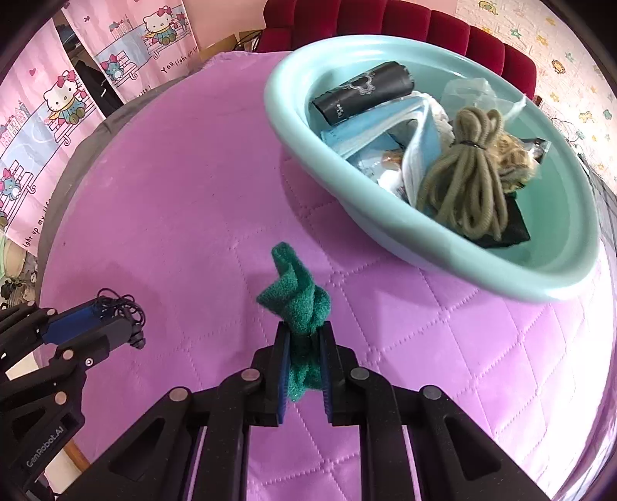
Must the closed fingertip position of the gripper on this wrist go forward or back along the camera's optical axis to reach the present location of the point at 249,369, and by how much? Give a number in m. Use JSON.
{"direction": "back", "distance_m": 0.048}

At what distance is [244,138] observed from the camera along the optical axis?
0.215 m

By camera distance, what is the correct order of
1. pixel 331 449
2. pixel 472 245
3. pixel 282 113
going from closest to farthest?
pixel 472 245 → pixel 282 113 → pixel 331 449

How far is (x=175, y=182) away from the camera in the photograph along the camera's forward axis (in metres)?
0.202

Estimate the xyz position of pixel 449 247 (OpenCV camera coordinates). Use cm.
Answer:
(4.5, -0.6, 6.4)

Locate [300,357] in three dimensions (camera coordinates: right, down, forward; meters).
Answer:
(-0.002, 0.046, 0.114)

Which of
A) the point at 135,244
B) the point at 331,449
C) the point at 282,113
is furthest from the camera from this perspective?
the point at 135,244

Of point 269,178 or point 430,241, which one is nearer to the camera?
point 430,241

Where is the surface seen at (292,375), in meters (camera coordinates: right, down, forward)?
(-0.006, 0.057, 0.115)

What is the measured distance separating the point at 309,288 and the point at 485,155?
138 mm

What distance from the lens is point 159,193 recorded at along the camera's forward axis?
200 mm

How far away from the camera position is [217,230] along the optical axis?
18.1 centimetres

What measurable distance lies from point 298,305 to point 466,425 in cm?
8.6

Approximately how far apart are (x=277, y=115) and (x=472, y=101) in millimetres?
187

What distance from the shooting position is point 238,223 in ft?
0.597

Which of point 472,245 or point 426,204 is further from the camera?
point 426,204

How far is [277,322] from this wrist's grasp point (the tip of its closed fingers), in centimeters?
3.3

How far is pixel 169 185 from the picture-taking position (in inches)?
7.93

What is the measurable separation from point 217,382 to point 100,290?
156 millimetres

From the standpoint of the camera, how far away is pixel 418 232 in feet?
0.221

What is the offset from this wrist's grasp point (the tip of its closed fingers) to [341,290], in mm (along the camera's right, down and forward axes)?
(24, -21, 31)

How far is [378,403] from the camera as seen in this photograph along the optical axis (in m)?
0.063

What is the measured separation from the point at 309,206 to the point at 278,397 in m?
0.146

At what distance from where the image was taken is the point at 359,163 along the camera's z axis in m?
0.136

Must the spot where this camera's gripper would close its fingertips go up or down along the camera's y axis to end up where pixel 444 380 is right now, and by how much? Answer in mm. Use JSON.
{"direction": "down", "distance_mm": 42}

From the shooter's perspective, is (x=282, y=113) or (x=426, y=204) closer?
(x=282, y=113)

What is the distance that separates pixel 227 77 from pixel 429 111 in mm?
321
